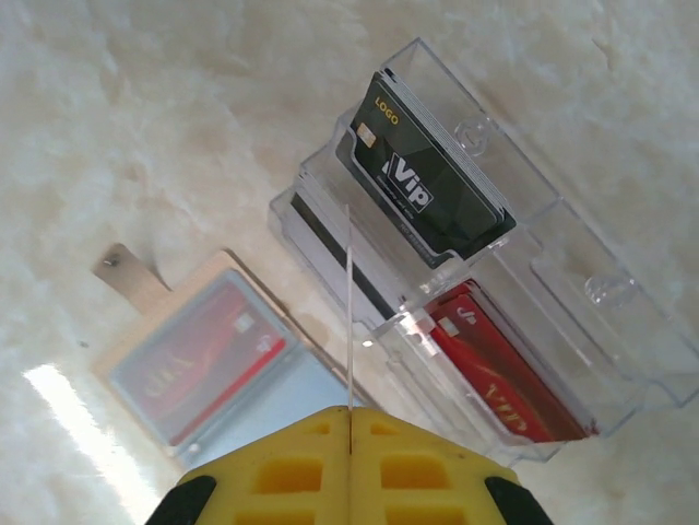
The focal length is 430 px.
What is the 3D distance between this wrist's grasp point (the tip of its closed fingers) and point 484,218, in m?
0.129

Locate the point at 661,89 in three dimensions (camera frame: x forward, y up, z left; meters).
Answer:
(0.322, 0.135, -0.236)

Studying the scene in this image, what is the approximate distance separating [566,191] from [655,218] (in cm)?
6.7

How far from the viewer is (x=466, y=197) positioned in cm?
19.3

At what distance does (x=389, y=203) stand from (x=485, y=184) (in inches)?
2.14

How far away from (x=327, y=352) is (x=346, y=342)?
0.014 m

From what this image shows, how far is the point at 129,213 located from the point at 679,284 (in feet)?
1.217

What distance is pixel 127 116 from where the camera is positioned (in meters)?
0.284

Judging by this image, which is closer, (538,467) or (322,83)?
(538,467)

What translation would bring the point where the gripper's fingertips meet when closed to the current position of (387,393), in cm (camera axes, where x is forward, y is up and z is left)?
(17.0, -4.2, -2.2)

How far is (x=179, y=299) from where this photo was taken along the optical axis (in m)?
0.262

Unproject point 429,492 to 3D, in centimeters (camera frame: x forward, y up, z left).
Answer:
(6.0, -3.2, -1.1)

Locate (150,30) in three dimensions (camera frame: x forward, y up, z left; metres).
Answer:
(0.297, 0.166, 0.140)

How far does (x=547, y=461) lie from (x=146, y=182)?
306mm

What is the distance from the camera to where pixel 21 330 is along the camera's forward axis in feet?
0.828

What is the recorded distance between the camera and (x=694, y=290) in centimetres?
29.3

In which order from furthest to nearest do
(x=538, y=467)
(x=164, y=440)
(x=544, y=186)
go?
(x=544, y=186) → (x=538, y=467) → (x=164, y=440)

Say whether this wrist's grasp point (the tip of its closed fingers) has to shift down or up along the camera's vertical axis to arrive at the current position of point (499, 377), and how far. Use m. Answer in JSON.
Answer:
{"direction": "down", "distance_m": 0.021}

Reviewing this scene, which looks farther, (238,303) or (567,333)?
(238,303)

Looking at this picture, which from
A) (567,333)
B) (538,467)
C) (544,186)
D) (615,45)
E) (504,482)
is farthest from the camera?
(615,45)

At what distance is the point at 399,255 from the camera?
0.229 meters

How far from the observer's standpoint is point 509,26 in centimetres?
32.2

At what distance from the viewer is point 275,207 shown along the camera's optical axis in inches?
10.40

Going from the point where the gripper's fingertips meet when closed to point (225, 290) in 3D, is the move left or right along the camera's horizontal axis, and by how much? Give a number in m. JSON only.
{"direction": "left", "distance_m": 0.077}

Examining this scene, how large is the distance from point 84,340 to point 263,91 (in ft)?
0.646

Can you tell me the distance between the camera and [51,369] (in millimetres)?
250
